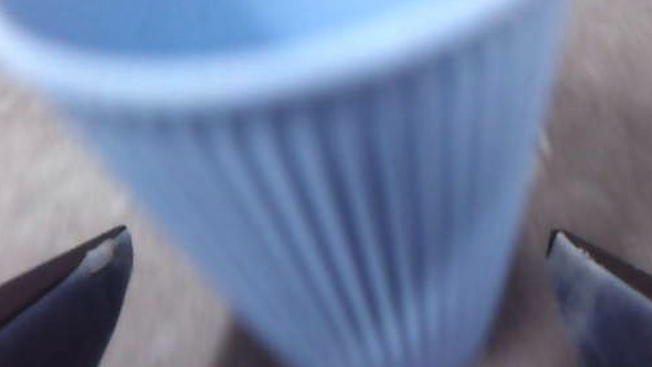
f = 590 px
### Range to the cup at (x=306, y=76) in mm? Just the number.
52

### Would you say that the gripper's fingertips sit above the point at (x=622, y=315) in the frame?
yes

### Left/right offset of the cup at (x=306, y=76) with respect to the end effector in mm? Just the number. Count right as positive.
-3

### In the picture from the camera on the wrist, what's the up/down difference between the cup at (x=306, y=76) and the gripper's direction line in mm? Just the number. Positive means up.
58

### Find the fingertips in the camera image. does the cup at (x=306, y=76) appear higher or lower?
higher

